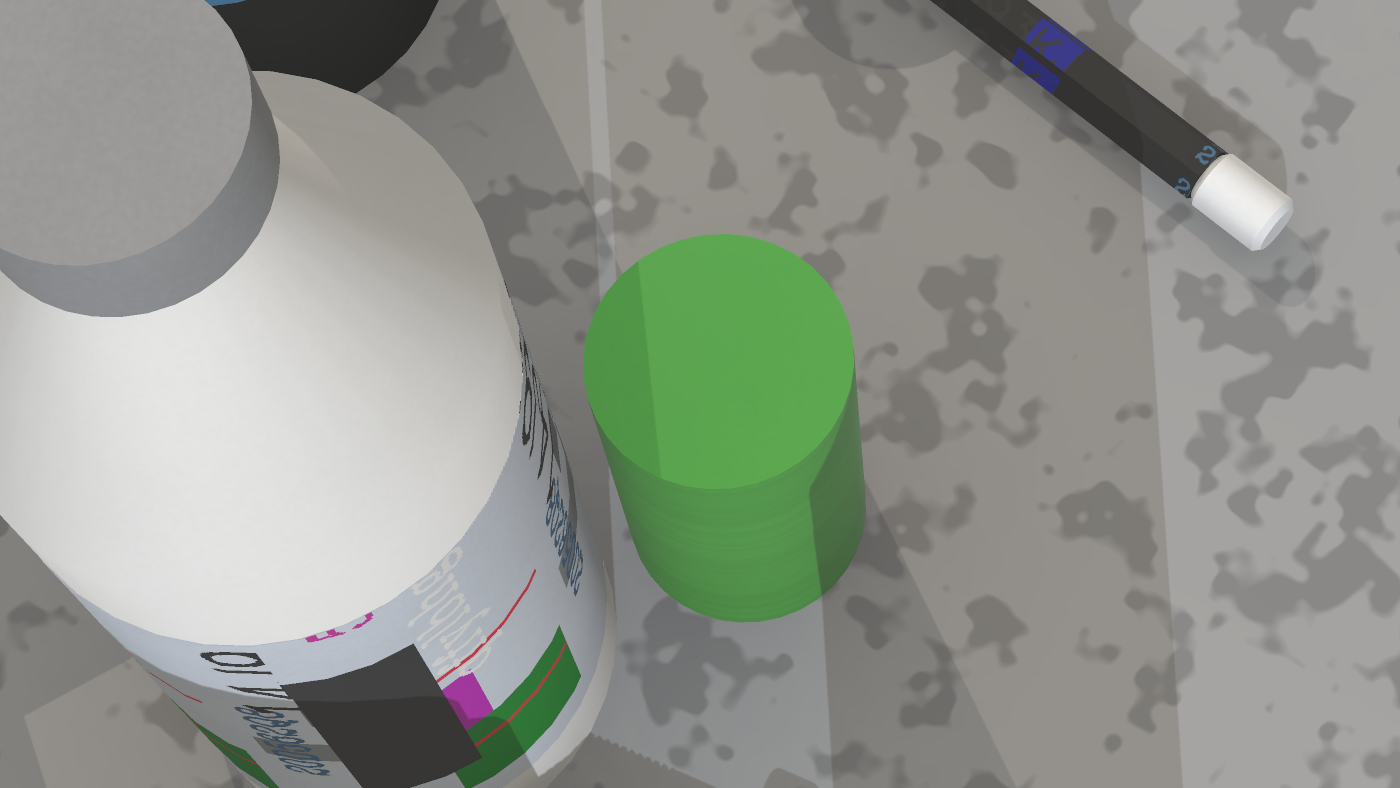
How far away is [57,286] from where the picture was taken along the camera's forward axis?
293 millimetres

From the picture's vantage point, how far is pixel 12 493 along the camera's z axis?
33.4 centimetres

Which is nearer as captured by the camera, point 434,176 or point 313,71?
point 434,176

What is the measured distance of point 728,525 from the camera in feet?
1.365

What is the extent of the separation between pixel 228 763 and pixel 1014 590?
0.379 ft

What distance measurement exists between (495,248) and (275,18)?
4.9 cm

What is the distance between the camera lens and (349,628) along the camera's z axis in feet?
1.156

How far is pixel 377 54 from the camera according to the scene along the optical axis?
0.488 metres

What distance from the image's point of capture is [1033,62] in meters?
0.479

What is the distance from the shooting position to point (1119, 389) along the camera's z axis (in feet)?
1.536

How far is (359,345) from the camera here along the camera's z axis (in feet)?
1.055

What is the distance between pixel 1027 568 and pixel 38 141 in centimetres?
20.6

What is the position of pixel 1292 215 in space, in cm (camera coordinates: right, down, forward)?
(8.8, -2.7, 47.5)

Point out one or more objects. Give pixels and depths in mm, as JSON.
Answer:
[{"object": "cylinder", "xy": [730, 424], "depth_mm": 404}]

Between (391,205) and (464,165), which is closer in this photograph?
(391,205)

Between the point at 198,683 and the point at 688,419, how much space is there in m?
0.072

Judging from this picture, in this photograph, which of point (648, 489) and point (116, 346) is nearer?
point (116, 346)

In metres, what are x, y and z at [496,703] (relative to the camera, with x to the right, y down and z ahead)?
(-0.026, 0.039, 0.407)
